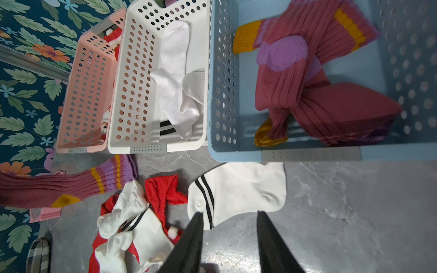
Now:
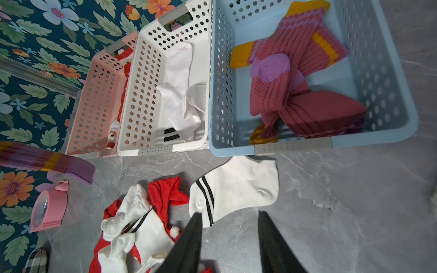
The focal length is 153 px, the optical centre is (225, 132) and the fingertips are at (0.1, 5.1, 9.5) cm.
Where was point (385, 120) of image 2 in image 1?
[428, 125]
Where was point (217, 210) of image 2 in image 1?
[217, 213]
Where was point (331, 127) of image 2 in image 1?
[354, 129]
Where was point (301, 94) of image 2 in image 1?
[317, 86]
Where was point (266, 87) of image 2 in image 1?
[277, 77]
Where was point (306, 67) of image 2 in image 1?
[324, 52]
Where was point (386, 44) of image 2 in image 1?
out of view
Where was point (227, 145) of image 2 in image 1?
[229, 145]
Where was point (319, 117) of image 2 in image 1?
[340, 117]
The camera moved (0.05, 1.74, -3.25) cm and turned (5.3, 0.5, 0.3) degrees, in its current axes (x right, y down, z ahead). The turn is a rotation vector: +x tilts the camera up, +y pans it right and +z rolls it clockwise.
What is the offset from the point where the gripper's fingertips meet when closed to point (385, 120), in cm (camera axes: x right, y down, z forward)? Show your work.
Same point in image 1: (428, 125)
Lens distortion: small
Corrected for the turn = (428, 125) rotated by (-5.3, -0.5, -0.3) degrees = (424, 138)
Shift in x = 424 - 385 = 39 px
Pixels from centre = 424 - 225 = 199 px
Depth = (focal length · move right - pixels from centre · move ahead) / shift = (153 · 0.05 - 199 · (-3.25)) / 39 = (7.65 - (-646.75)) / 39 = 654.4 / 39 = 16.8 cm
Right of the camera = (x - centre x) · depth / focal length = (385 - 225) · 16.8 / 153 = 17.6 cm
Down from the camera = (y - centre y) · depth / focal length = (120 - 132) · 16.8 / 153 = -1.3 cm
From the fingertips = (right, down, depth) - fingertips = (17.6, -1.3, 16.8) - (0.1, 5.1, 9.5) = (17.5, -6.4, 7.3) cm
Would the fingertips close on that exact spot? no
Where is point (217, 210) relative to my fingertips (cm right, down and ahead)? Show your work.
Same point in image 1: (217, 213)
Lens distortion: small
Corrected for the turn = (217, 213) rotated by (-5.3, -0.5, -0.3) degrees = (216, 232)
Shift in y = 232 - 210 = 22 px
Pixels from centre = 232 - 132 = 100 px
Depth = (focal length · move down - pixels from centre · move ahead) / shift = (153 · 1.74 - 100 · (-3.25)) / 22 = (266.22 - (-325)) / 22 = 591.22 / 22 = 26.9 cm
Right of the camera ≈ -1.4 cm
Down from the camera ≈ 12.8 cm
From the fingertips = (right, down, depth) - fingertips = (-1.4, 12.8, 26.9) - (0.1, 5.1, 9.5) = (-1.5, 7.7, 17.4) cm
Would the fingertips close on that exact spot? no
